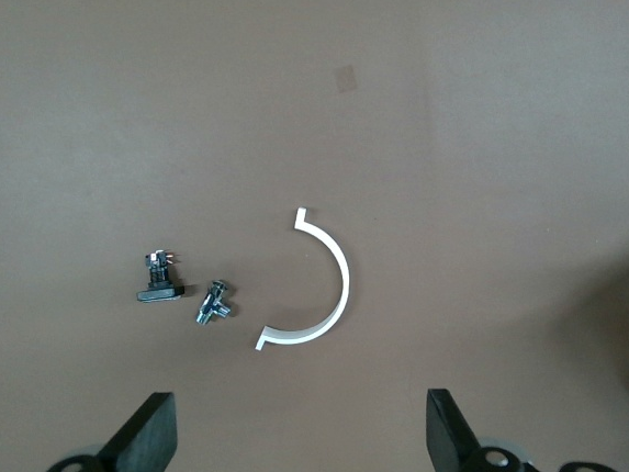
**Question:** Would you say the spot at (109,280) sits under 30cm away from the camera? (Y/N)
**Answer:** N

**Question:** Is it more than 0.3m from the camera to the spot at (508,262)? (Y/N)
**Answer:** Y

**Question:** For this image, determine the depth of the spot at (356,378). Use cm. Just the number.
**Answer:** 57.2

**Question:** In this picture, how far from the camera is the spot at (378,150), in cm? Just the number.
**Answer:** 52.4

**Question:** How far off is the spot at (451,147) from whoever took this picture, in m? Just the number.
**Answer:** 0.515

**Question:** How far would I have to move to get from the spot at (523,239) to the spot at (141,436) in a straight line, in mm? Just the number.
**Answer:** 511

